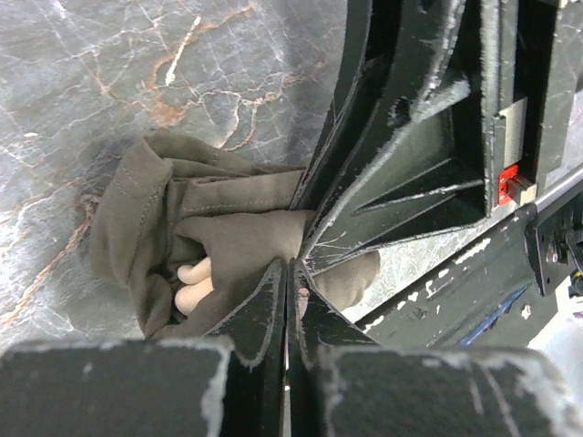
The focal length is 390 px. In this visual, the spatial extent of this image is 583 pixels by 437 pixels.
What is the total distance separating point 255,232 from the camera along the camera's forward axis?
5.73 inches

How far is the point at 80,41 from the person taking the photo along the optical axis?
0.143m

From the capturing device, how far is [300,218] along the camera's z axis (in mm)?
157

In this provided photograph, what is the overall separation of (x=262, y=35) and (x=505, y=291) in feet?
0.892

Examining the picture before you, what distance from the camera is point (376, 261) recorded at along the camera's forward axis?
0.180 metres

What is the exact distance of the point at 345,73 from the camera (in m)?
0.148

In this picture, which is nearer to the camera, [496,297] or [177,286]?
[177,286]

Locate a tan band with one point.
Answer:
(192,279)

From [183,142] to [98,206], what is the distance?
0.041 metres

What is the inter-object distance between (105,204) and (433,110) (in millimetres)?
116

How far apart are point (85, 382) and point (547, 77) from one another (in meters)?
0.130

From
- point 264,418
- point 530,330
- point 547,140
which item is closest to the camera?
point 264,418

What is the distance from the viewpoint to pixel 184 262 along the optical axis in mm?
164

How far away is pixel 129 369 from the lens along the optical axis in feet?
0.107

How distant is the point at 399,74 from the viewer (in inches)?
4.50

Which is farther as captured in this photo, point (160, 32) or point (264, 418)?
point (160, 32)

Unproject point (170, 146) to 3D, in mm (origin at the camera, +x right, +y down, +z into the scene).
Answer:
(-48, -29, 157)

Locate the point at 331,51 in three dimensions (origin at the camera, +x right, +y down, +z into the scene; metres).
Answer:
(0.021, -0.089, 0.208)
